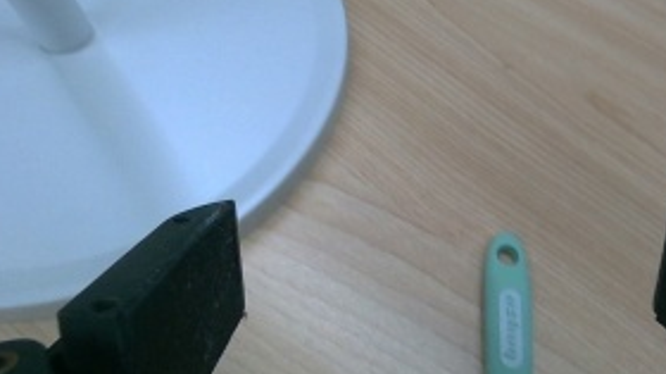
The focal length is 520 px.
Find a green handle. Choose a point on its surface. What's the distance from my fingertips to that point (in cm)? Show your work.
Where the fingertips would meet: at (446, 222), depth ~ 11.2 cm
Green handle: at (505, 272), depth ~ 16.9 cm
Ahead = object depth - fingertip depth = 16.9 - 11.2 = 5.7 cm
Right of the fingertips ~ 2.4 cm
Down from the fingertips ~ 2.0 cm
Straight-line distance = sqrt(ahead**2 + right**2 + down**2) = sqrt(5.7**2 + 2.4**2 + 2.0**2) = 6.5 cm
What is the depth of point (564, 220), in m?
0.19
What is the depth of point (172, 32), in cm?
19.8
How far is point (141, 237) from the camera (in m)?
0.16
